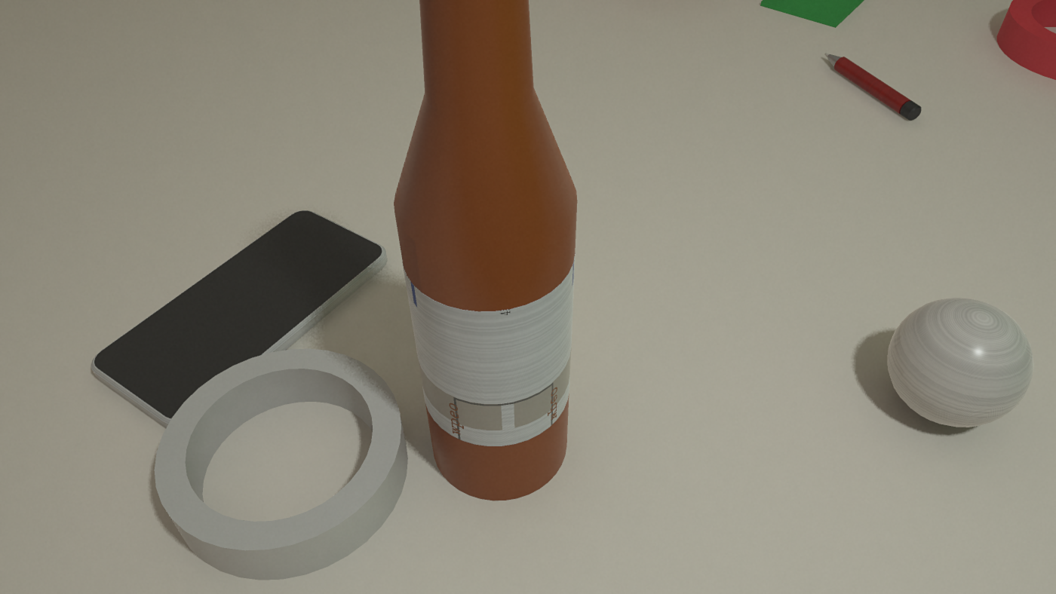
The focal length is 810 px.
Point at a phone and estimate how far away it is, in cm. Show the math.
Position in the image: (239, 312)
Opposite edges: (125, 398), (357, 233)
Apparent span = sqrt((357 - 125)^2 + (398 - 233)^2) = 285 px
Physical span: about 14.5 cm
Depth = focal length * physical span / apparent span = 810 * 14.5 / 285 = 41.2 cm
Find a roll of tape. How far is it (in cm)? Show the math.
Position in the image: (304, 531)
Opposite edges: (176, 525), (395, 400)
Apparent span = sqrt((395 - 176)^2 + (525 - 400)^2) = 252 px
Physical span: about 9.7 cm
Depth = focal length * physical span / apparent span = 810 * 9.7 / 252 = 31.2 cm
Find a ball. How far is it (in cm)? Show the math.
Position in the image: (960, 362)
Opposite edges: (940, 423), (980, 301)
Apparent span = sqrt((980 - 940)^2 + (423 - 301)^2) = 128 px
Physical span: about 5.4 cm
Depth = focal length * physical span / apparent span = 810 * 5.4 / 128 = 34.2 cm
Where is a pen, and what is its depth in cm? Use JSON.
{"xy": [876, 87], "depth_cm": 55.7}
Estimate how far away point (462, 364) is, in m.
0.281
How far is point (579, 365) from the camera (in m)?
0.394
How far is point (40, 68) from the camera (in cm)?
60.3
